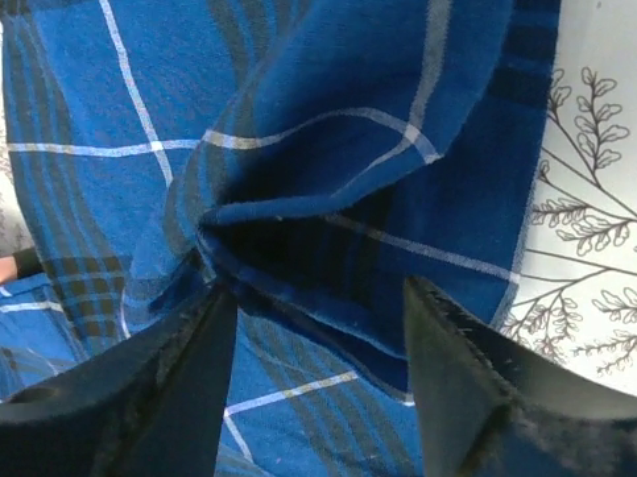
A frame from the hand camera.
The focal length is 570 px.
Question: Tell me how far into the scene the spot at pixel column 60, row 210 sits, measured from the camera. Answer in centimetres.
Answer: It's about 25.3cm away.

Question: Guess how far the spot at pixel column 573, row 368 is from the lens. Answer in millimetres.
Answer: It's about 153mm away.

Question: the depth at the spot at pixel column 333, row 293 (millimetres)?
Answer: About 162mm.

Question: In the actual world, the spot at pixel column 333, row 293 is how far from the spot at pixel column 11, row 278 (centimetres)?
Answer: My estimate is 18.7cm.

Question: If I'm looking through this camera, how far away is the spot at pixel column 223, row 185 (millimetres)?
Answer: Its depth is about 153mm.

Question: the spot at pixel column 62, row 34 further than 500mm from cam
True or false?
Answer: False.

